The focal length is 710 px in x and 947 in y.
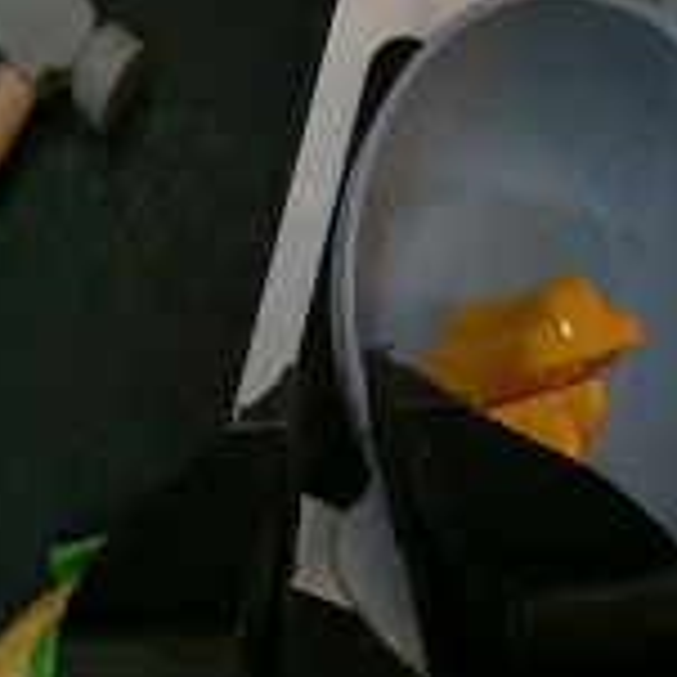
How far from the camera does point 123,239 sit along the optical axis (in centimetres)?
24.0

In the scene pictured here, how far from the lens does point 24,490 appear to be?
229mm

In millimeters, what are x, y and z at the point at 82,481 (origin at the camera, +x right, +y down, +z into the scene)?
(-85, 36, 233)

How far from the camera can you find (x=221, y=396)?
0.801 ft

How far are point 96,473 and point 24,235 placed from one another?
0.212 ft

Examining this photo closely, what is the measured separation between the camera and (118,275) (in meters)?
0.238

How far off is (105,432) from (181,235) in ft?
0.185

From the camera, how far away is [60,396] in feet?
0.762

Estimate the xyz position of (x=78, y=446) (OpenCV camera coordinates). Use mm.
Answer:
(-86, 27, 233)

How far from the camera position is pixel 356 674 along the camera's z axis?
243mm

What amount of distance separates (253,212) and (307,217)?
0.120ft

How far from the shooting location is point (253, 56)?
0.254 meters

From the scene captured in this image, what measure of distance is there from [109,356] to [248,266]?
0.053m

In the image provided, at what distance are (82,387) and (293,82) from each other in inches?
4.34

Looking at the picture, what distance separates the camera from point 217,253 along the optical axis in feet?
0.809

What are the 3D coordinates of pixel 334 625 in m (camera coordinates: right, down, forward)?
(-0.002, 0.072, 0.241)

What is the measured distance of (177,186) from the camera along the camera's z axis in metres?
0.245
